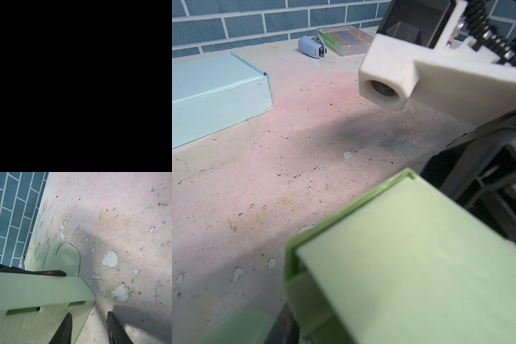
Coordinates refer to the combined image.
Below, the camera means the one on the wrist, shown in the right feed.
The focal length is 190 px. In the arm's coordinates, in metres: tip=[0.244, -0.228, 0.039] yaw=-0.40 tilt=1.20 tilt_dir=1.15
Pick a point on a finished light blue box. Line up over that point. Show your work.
Finished light blue box: at (192, 98)
Going straight down, the gripper lands at: (321, 316)
Gap right in the image: about -0.137 m
Gap up in the image: about 0.178 m
Image right, in the arm's axes = (cos(yaw), sin(yaw)) = (cos(-0.40), sin(-0.40)) = (0.921, -0.389)
Image up, in the arm's axes = (-sin(yaw), cos(yaw)) = (0.389, 0.921)
Move = gap right * image right + gap up * image up = -0.137 * (0.921, -0.389) + 0.178 * (0.389, 0.921) = (-0.057, 0.217) m
New position = tip + move = (0.244, -0.228) + (-0.057, 0.217) = (0.187, -0.011) m
Distance to move = sqrt((-0.057)^2 + 0.217^2) = 0.224 m
Lined up before the move (within 0.02 m)? 0.224 >= 0.02, so no
